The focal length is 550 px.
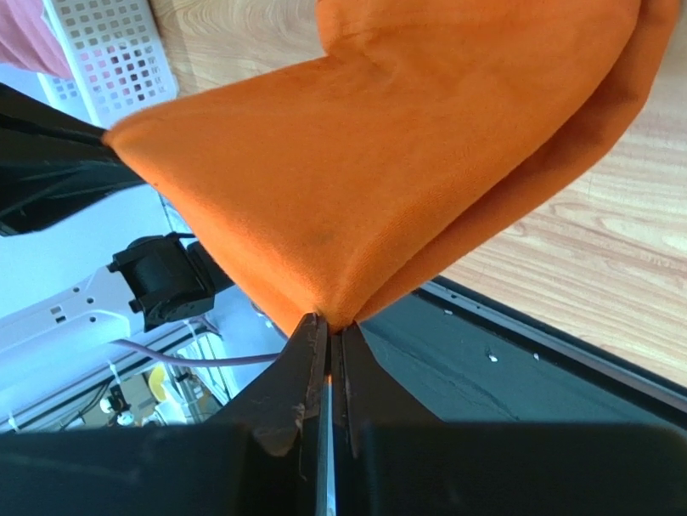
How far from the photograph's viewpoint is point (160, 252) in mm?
549

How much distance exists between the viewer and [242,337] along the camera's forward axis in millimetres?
823

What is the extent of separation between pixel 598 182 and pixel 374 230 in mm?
146

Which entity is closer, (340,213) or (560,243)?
(340,213)

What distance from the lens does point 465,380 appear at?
1.307 feet

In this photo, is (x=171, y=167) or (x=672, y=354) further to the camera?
(x=672, y=354)

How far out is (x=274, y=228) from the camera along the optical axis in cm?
16.1

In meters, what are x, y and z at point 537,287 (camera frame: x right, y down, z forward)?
(0.109, 0.017, 0.308)

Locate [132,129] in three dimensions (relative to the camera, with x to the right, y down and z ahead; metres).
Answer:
(-0.089, -0.054, 0.229)

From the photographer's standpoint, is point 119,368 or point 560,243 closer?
point 560,243

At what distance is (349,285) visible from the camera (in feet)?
0.450

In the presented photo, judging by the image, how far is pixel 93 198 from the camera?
0.271 meters

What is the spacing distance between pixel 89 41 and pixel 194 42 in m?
0.099

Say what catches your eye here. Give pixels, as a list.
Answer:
- cloth (410,144)

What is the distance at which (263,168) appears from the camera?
0.623 feet

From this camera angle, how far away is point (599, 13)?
20.2 centimetres

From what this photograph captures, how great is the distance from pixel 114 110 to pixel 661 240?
1.650ft

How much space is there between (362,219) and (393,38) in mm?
152
